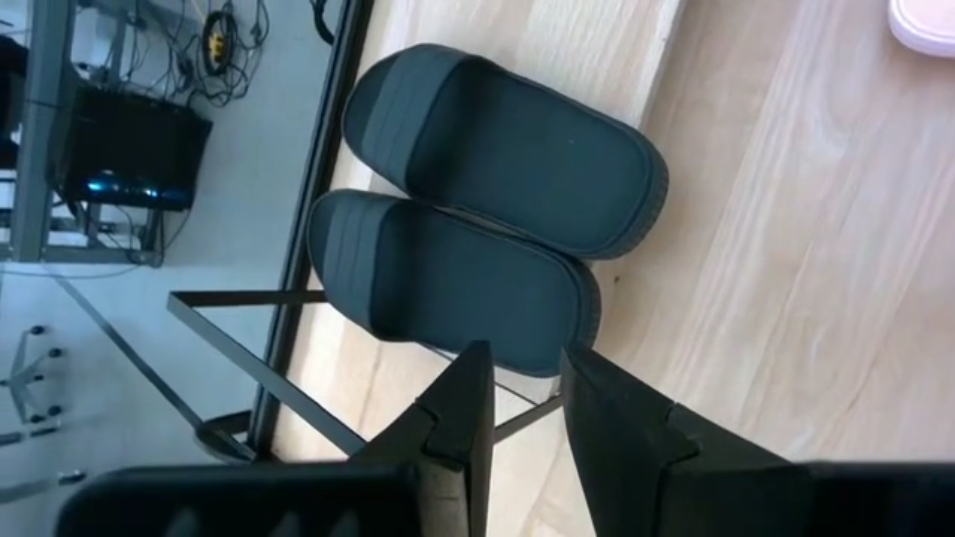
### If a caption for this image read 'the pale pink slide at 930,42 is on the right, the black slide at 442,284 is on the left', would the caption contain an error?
No.

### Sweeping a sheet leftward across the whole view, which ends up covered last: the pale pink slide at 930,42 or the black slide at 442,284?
The black slide.

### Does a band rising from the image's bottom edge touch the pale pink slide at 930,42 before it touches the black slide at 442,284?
No.

